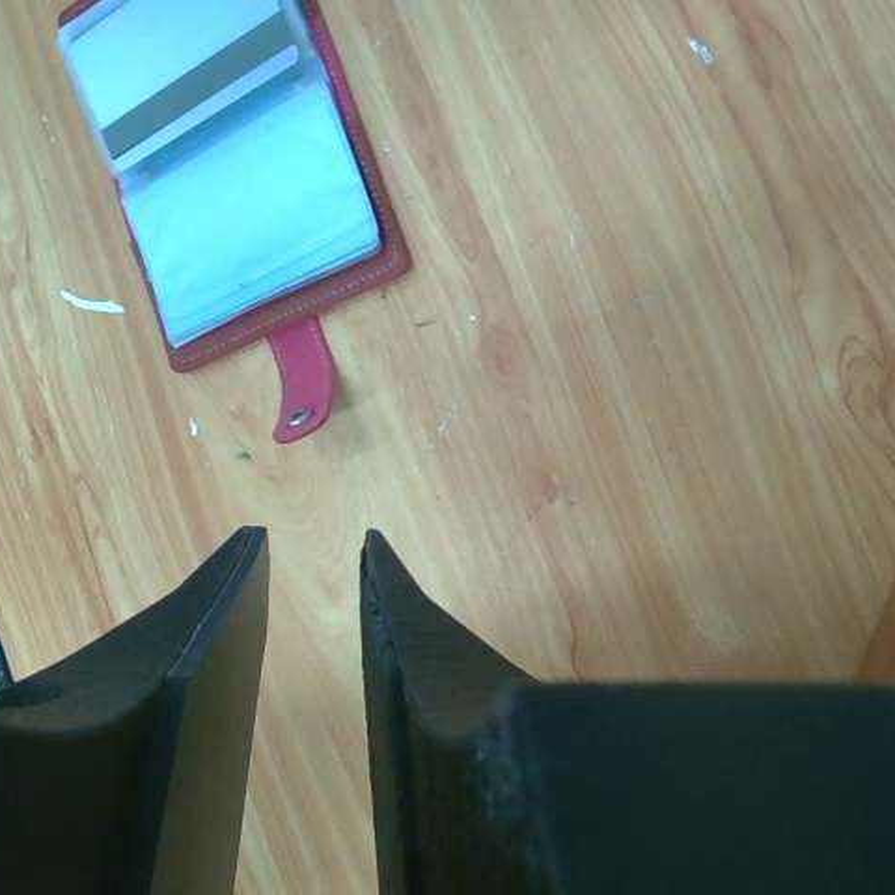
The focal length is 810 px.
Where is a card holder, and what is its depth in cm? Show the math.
Position in the image: (196, 110)
Endpoints: (133, 239), (372, 156)
Size in the image = √((372 - 133)² + (239 - 156)²) = 253 px
Real size ≈ 10.0 cm
Depth = focal length × real size / size in the image = 810 × 10.0 / 253 = 32.0 cm
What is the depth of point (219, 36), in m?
0.29
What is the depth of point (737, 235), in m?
0.24
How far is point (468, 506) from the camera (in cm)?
28.1
